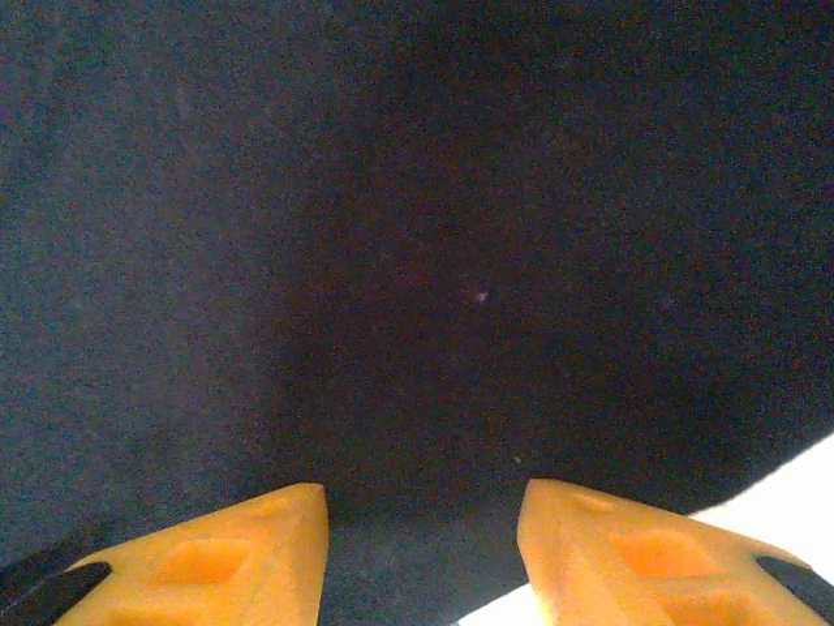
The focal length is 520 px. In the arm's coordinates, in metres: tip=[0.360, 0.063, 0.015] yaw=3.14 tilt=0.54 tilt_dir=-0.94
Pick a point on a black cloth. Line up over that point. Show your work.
Black cloth: at (421, 257)
Going straight down, the gripper lands at: (435, 500)
Gap right in the picture ≈ 0.000 m
Gap up in the picture ≈ 0.045 m
Picture right, in the arm's axes = (cos(yaw), sin(yaw)) = (cos(3.14), sin(3.14)) = (-1.000, 0.002)
Picture up, in the arm's axes = (-sin(yaw), cos(yaw)) = (-0.002, -1.000)
Move = gap right × picture right + gap up × picture up = 0.000 × (-1.000, 0.002) + 0.045 × (-0.002, -1.000) = (0.000, -0.045) m
Target = tip + move = (0.360, 0.063) + (0.000, -0.045) = (0.360, 0.018) m
Distance to move = √(0.000² + (-0.045)²) = 0.045 m
Lined up before moving (within 0.02 m)? 0.045 ≥ 0.02, so no
